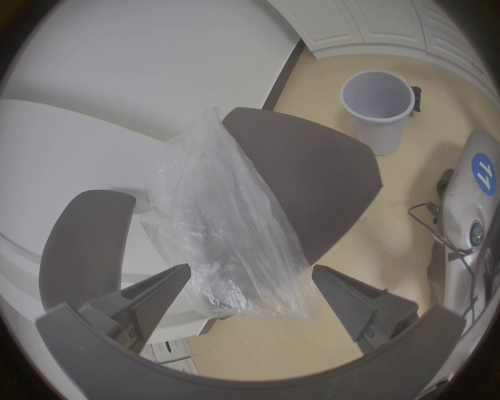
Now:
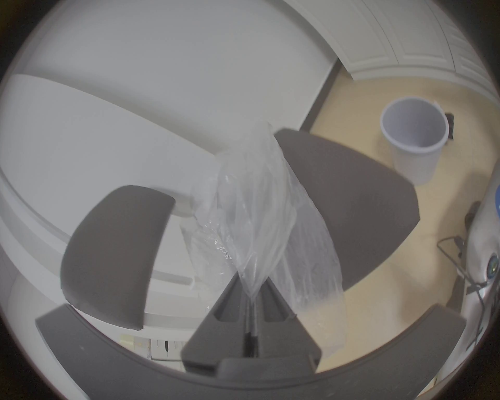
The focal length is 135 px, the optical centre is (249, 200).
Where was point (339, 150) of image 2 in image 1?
[288, 121]
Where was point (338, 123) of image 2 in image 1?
[300, 101]
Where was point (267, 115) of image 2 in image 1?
[226, 98]
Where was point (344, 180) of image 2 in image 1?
[292, 150]
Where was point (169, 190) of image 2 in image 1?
[129, 189]
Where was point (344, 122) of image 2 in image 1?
[306, 100]
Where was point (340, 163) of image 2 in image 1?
[289, 134]
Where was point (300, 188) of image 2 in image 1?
[249, 165]
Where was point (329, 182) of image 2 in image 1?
[278, 155]
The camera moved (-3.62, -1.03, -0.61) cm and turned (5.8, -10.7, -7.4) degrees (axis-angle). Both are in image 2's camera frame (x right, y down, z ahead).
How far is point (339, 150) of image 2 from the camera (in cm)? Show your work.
In image 1: (288, 121)
Lens distortion: too large to triangulate
Depth ~ 17.7 cm
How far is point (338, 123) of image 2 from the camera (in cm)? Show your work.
In image 1: (300, 101)
Lens distortion: too large to triangulate
Depth ~ 69.6 cm
